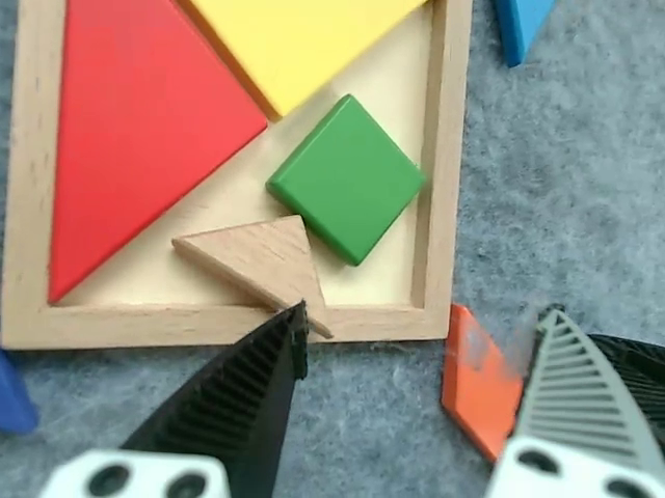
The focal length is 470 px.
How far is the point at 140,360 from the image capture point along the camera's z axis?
12.4 cm

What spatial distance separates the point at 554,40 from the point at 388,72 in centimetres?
7.4

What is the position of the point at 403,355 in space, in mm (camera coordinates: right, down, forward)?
(24, 35, 153)

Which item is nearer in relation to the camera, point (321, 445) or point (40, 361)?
point (40, 361)

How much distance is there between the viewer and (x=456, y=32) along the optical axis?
148mm

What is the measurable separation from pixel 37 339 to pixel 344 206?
3.25 inches

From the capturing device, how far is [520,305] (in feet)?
0.560

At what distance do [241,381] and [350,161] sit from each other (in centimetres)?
6.9

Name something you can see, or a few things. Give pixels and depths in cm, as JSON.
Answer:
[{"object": "big red triangle", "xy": [136, 125], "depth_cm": 11.4}, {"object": "plain wooden small triangle", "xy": [261, 260], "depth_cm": 12.6}, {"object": "green square", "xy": [348, 176], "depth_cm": 13.5}, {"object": "square wooden tray", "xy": [442, 156], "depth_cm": 14.8}, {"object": "light blue triangle", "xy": [520, 25], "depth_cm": 15.5}, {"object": "big yellow triangle", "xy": [302, 35], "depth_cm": 12.9}]

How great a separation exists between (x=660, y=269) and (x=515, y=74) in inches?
4.16

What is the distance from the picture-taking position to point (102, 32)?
111 mm

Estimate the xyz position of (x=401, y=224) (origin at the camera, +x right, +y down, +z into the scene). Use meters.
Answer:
(0.022, -0.008, 0.150)

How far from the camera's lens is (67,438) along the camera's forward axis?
118 millimetres

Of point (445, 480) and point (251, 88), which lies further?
point (445, 480)

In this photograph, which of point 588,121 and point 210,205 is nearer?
point 210,205

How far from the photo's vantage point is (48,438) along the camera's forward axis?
117 millimetres

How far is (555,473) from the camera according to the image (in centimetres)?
6.9

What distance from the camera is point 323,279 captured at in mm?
140
